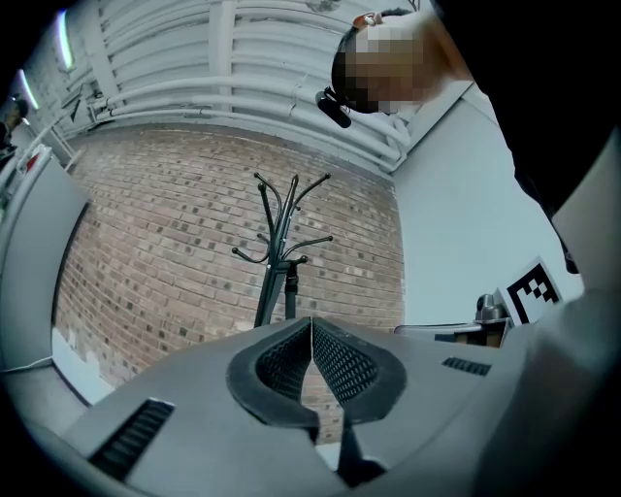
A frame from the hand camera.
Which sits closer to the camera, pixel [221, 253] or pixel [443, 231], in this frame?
Pixel [221, 253]
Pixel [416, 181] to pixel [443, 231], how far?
About 57.6cm
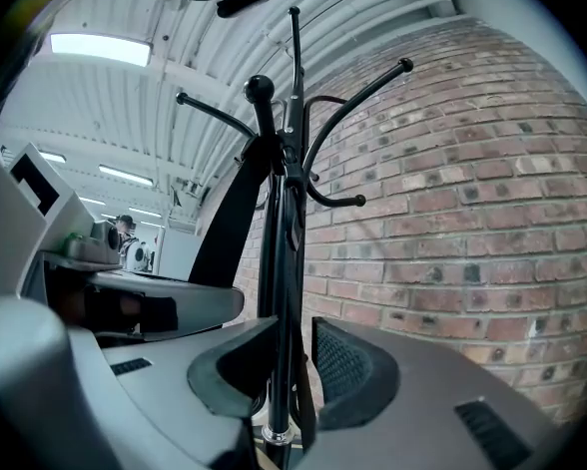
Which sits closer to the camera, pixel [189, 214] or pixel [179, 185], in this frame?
Pixel [179, 185]
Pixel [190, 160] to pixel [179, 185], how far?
About 97.0cm
